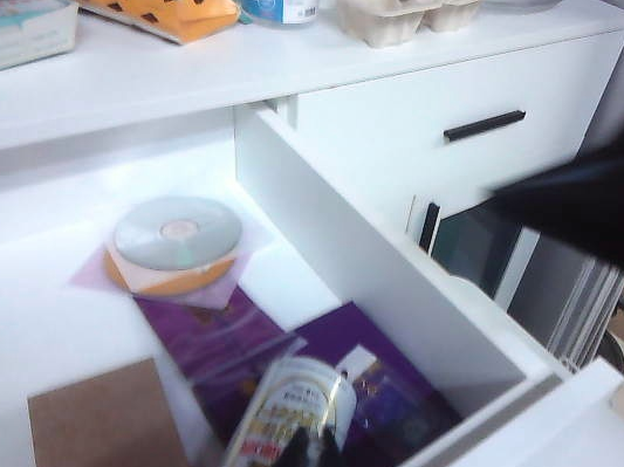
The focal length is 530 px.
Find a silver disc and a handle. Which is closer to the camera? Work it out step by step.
Silver disc: pixel (170, 232), depth: about 53.3 cm
Handle: pixel (511, 117), depth: about 75.9 cm
Depths: 53.3 < 75.9
Closer to the camera: silver disc
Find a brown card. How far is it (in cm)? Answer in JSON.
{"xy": [107, 445], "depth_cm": 34.1}
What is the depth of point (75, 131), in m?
0.414
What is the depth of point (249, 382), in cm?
40.0
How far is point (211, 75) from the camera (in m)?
0.483
